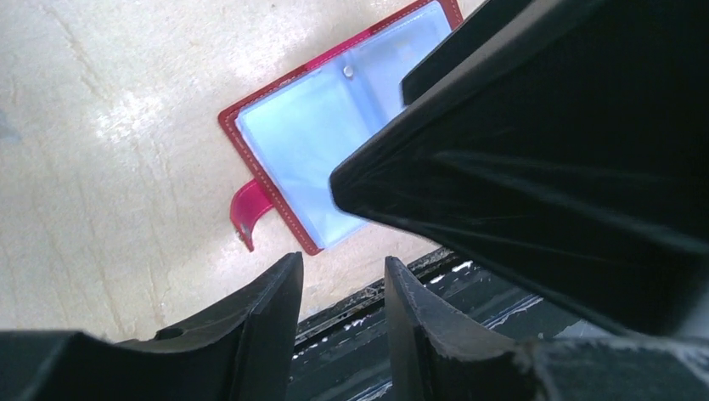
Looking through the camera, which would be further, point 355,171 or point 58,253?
point 58,253

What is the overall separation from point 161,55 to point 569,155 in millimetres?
197

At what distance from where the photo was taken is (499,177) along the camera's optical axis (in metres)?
0.076

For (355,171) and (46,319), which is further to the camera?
(46,319)

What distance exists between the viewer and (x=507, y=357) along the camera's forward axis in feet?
0.123

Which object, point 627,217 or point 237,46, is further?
point 237,46

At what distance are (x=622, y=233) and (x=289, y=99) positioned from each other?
0.177 m

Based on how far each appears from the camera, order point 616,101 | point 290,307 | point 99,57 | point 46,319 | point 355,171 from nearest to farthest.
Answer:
point 616,101 → point 355,171 → point 290,307 → point 99,57 → point 46,319

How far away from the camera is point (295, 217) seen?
22.5 cm

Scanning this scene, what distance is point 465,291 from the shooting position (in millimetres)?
281

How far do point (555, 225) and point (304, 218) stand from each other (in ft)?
0.547

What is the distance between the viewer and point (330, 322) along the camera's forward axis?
259 millimetres

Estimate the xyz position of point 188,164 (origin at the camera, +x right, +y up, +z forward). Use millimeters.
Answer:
(-94, 20, 207)

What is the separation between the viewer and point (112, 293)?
214 mm

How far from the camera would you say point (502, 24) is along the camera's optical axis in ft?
0.397

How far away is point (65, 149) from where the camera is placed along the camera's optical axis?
18.9 cm

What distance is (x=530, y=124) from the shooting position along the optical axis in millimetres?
67

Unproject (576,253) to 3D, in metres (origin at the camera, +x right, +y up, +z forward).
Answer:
(0.047, -0.011, 0.076)

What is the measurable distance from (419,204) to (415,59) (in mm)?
163

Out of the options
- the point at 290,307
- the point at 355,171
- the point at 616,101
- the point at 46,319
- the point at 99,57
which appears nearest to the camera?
the point at 616,101

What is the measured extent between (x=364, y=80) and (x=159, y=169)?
0.418 feet

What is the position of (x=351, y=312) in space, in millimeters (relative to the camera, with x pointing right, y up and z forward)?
(-2, -80, 262)

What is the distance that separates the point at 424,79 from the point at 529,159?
8.5 centimetres
